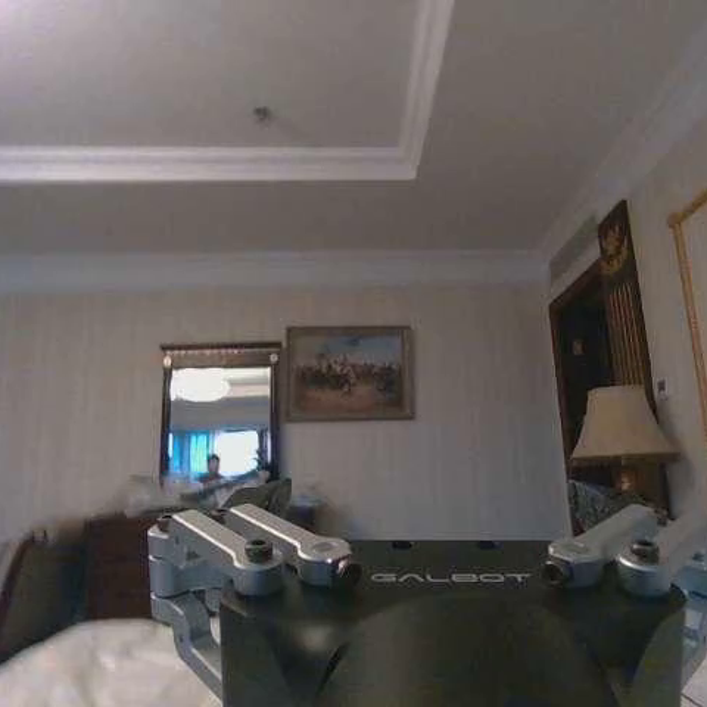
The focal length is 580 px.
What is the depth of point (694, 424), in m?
2.291
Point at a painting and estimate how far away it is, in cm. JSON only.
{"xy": [345, 371], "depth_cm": 372.5}
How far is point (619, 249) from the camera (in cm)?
284.6
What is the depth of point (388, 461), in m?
3.626
